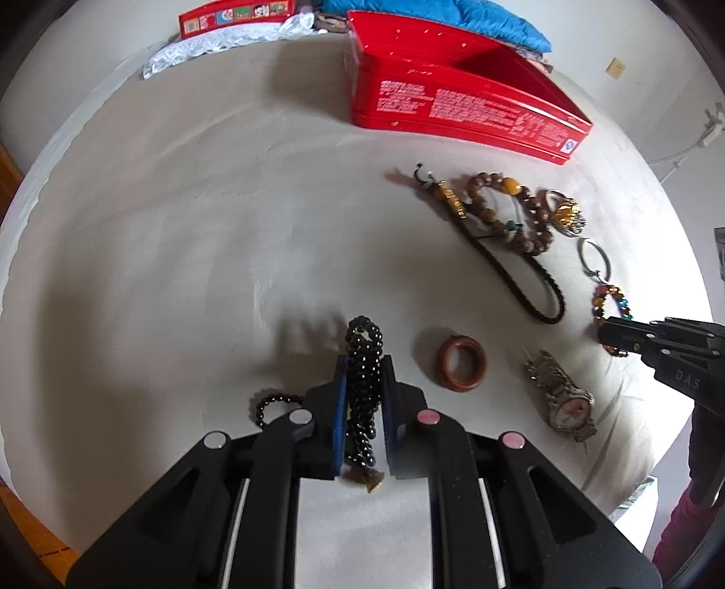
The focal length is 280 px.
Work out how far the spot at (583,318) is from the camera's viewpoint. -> It's about 159 millimetres away.
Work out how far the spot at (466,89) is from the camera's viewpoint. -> It's about 159 millimetres away.
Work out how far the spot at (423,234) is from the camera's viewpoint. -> It's about 164 millimetres away.
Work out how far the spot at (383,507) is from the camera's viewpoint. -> It's about 108 millimetres away.
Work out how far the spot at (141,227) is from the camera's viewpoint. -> It's about 145 millimetres away.
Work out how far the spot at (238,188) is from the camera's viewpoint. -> It's about 162 millimetres away.
